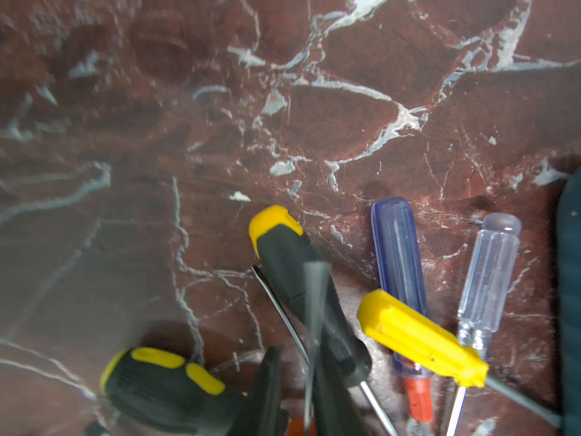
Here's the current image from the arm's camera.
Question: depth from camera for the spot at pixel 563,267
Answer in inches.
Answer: 5.1 inches

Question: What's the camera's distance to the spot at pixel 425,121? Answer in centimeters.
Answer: 13.3 centimeters

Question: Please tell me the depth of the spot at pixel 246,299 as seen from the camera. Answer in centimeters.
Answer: 12.7 centimeters

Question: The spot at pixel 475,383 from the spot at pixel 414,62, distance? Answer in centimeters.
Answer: 15.3 centimeters

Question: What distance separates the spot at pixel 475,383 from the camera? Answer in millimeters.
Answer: 109 millimeters

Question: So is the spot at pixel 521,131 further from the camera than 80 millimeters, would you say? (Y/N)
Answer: Y

